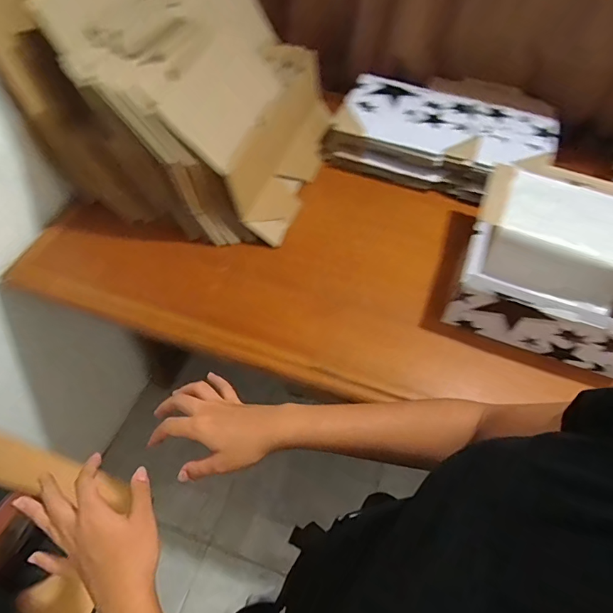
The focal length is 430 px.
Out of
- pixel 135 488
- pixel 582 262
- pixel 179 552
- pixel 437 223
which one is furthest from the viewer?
pixel 179 552

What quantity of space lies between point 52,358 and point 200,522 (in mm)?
606

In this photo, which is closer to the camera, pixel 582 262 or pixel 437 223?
pixel 582 262

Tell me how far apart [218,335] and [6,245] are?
0.41m

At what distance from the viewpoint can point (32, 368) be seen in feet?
3.78

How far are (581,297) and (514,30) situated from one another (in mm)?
502

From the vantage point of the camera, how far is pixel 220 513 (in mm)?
1199

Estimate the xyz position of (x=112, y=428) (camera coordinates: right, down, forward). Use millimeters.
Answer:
(-561, 352, 1234)

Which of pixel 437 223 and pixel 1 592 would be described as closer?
pixel 1 592

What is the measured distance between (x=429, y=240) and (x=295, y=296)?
1.004 feet

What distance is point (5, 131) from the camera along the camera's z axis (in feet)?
2.27

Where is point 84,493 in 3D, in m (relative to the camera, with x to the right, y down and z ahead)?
(-0.195, 0.164, 0.376)

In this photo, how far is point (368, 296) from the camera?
0.75 meters

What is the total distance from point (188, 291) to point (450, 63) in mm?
859

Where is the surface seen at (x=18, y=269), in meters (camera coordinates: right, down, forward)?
(-0.472, -0.061, 0.699)

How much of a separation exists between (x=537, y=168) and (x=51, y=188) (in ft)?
2.91

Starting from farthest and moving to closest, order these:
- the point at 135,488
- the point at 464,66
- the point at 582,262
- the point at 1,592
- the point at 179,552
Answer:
the point at 179,552 → the point at 464,66 → the point at 582,262 → the point at 1,592 → the point at 135,488

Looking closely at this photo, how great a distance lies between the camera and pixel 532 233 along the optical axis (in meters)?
0.72

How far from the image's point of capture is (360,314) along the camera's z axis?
732 mm

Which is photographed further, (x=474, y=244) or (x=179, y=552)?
(x=179, y=552)

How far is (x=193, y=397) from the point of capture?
460 mm

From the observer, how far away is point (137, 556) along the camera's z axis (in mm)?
350

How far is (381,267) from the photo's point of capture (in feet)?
2.64
